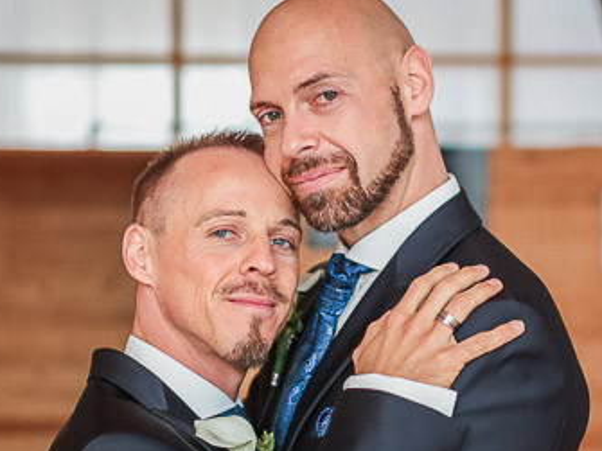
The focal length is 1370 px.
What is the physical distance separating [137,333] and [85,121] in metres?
8.51

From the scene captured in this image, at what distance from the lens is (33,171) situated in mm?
9779

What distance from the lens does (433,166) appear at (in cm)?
209

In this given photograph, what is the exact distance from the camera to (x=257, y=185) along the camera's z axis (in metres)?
1.96

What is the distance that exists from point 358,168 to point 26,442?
26.8ft

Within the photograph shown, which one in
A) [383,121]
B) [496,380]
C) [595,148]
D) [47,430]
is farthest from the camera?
[47,430]

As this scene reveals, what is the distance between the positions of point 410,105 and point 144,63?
8.50m

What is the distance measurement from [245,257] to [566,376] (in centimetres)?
47

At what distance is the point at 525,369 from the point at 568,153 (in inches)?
252

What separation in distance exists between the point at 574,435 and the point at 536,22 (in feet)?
29.6

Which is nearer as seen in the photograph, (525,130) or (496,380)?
(496,380)

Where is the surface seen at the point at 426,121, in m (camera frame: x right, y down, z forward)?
(0.19, -0.16, 2.10)

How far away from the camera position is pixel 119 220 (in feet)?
32.6

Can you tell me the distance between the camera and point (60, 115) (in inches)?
409

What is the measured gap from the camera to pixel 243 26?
10424 millimetres

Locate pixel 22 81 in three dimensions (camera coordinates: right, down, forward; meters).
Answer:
(-2.08, -1.07, 10.42)

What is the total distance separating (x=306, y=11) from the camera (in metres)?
2.01

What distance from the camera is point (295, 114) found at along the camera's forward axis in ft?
6.52

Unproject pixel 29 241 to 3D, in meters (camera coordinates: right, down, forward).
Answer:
(-1.93, 0.12, 9.86)

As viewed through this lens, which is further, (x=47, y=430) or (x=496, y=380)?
(x=47, y=430)

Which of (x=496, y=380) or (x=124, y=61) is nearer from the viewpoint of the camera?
(x=496, y=380)

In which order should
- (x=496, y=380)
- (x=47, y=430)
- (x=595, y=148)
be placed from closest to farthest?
1. (x=496, y=380)
2. (x=595, y=148)
3. (x=47, y=430)

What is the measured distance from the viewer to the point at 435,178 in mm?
2087
